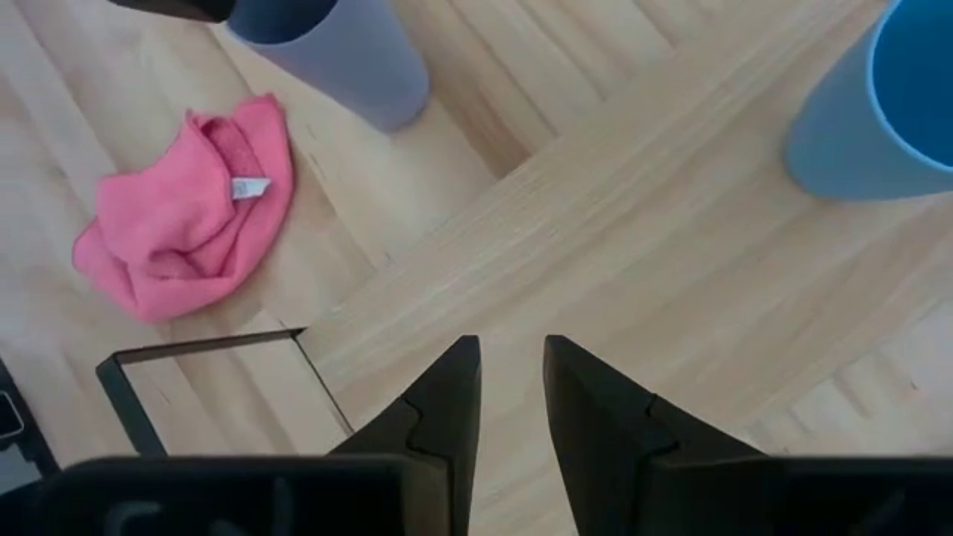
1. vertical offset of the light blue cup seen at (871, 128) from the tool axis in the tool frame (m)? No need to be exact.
Up by 0.04 m
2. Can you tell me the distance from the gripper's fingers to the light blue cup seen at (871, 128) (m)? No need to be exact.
Approx. 0.16 m
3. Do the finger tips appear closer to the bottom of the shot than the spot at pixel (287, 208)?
Yes
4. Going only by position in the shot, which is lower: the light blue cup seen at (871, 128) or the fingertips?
The fingertips
